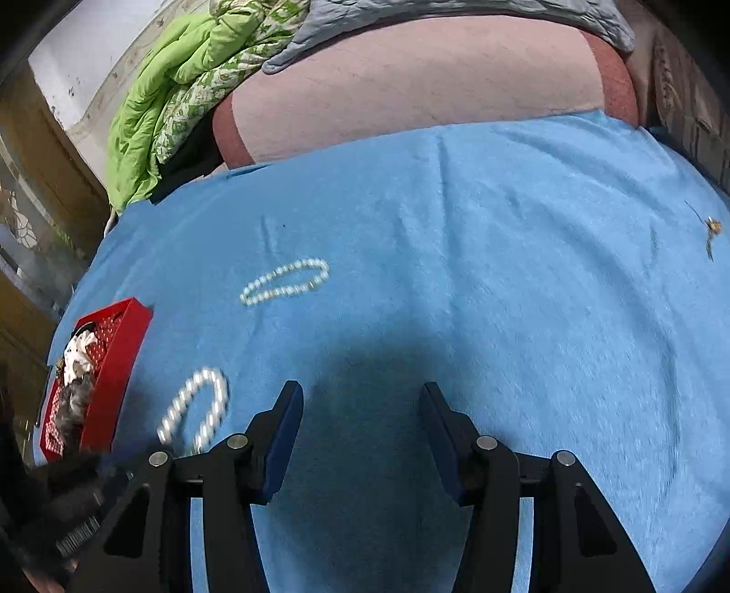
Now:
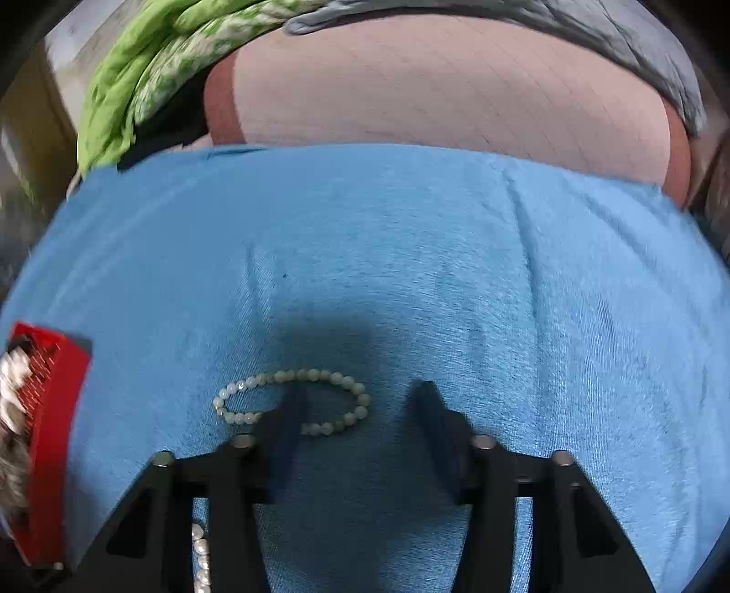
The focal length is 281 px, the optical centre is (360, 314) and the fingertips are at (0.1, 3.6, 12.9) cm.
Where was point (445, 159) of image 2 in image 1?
[397, 141]
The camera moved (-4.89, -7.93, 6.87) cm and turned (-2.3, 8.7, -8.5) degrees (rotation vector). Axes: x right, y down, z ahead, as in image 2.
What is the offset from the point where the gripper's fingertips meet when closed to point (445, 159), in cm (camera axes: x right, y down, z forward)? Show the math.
Match in image 1: (397, 141)
Lens distortion: large, but it has little effect on this depth
With the camera's turn undone = (397, 141) rotated by (2.3, -8.7, 8.5) degrees = (381, 132)
Parallax in x = 381 − 445 = -64 px
Pixels from centre = 381 − 360 = 21 px
Depth = (focal length × move right − pixels from centre × move ahead) / parallax = (281 × (-4.89) − 21 × 6.87) / (-64) = (-1374.09 − 144.27) / (-64) = -1518.36 / (-64) = 23.7 cm
Right of the camera ≈ 8.3 cm
Down from the camera ≈ -15.3 cm
Offset = (right, down, depth) − fingertips = (8.3, -15.3, 23.7) − (0.1, 3.6, 12.9) = (8.2, -18.9, 10.8) cm
Between the fingers? no
